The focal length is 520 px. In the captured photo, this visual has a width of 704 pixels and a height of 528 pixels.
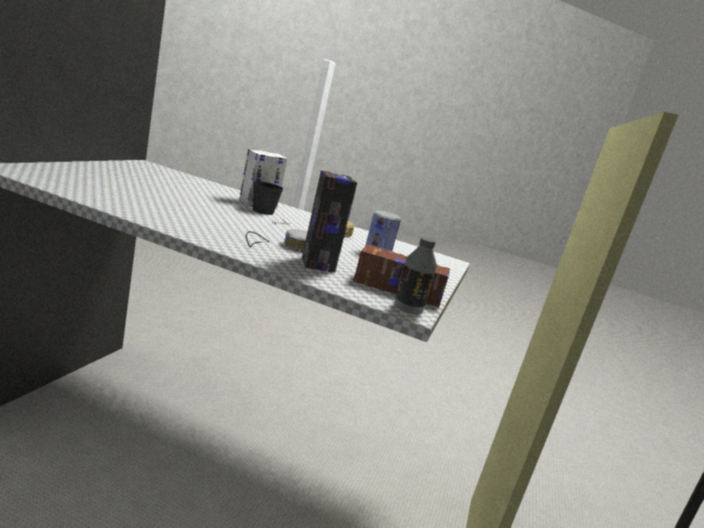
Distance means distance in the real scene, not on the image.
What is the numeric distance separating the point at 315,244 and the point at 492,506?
0.708m

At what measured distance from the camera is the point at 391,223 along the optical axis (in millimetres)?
1328

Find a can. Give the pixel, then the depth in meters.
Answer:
(383, 230), 1.332 meters

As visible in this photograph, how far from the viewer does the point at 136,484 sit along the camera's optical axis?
143.6 centimetres

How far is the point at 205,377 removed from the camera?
79.03 inches

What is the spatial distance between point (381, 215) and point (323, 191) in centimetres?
27.8

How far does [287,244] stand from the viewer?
48.98 inches

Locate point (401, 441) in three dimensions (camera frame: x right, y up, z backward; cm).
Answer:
(18.2, -65.0, -192.1)

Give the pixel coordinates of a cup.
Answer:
[266, 197]

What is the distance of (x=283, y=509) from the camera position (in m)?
1.475

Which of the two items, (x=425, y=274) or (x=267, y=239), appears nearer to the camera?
(x=425, y=274)

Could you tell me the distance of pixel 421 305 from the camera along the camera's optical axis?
40.46 inches

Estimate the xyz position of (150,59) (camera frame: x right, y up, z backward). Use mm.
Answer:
(-661, 672, -1723)

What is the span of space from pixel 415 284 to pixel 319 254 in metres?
0.237

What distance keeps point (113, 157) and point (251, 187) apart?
20.60 inches

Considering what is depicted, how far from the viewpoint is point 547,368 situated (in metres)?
1.054

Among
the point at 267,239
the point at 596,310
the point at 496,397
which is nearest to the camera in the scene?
the point at 596,310

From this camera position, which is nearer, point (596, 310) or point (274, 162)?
point (596, 310)

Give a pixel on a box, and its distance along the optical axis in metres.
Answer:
[260, 172], 1.534 metres

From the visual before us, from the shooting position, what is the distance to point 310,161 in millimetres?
2882
